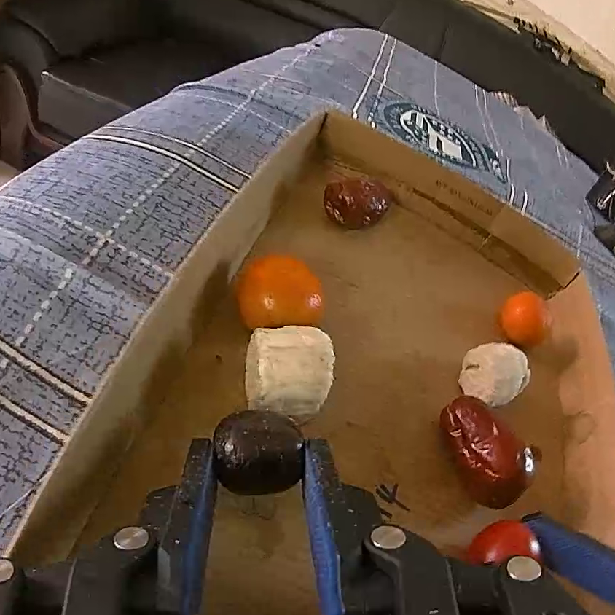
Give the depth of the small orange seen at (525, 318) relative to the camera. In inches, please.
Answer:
Looks like 8.3in.
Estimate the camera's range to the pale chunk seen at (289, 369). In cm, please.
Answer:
It's 13.6cm away.
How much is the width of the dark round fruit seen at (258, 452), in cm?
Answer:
2.4cm wide.
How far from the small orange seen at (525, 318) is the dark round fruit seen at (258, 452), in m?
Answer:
Estimated: 0.177m.
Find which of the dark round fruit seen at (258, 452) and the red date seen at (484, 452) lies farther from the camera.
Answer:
Looks like the red date.
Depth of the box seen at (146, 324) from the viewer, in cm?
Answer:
Somewhere near 12.2cm.
